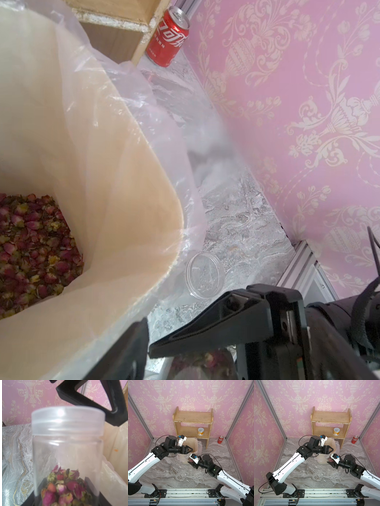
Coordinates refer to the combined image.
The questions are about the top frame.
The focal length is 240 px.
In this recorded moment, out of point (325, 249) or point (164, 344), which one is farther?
point (325, 249)

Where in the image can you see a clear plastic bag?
(147, 103)

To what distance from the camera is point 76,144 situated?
0.763 feet

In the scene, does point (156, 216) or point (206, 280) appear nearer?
point (156, 216)

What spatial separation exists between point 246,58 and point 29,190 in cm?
57.4

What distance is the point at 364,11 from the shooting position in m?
0.443

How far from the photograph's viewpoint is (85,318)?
0.143 meters

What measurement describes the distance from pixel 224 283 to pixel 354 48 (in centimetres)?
54.7

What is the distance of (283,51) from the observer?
1.898 feet

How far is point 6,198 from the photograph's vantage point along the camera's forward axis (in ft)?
1.163

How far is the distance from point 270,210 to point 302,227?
13.0 centimetres

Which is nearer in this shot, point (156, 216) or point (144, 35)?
point (156, 216)

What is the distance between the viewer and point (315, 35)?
1.699 ft

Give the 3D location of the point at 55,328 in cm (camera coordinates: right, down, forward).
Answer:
(-7.0, 7.0, 14.3)

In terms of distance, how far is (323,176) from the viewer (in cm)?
61.2

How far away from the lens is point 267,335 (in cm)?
15.0

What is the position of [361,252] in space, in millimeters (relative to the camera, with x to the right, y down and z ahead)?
(476, 163, 608)

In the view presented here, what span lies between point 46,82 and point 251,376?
10.87 inches
